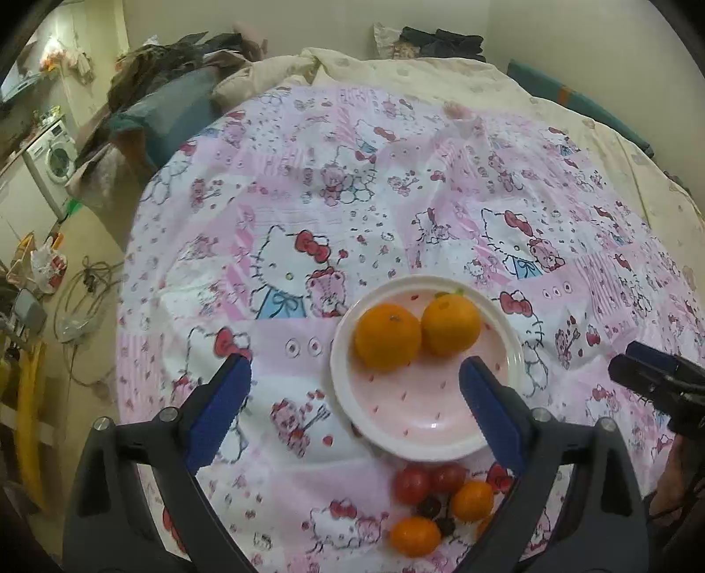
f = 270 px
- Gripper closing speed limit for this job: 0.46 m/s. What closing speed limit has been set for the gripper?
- 0.46 m/s
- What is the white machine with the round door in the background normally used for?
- Washing clothes.
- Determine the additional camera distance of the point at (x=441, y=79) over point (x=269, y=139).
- 40.3 cm
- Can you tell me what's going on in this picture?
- A robot gripper is over a pink and white cartoon-print cloth with a plate holding two orange fruits, and more small red, orange and dark items lie nearby, with a cluttered room behind.
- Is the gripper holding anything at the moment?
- No, it appears to be empty.
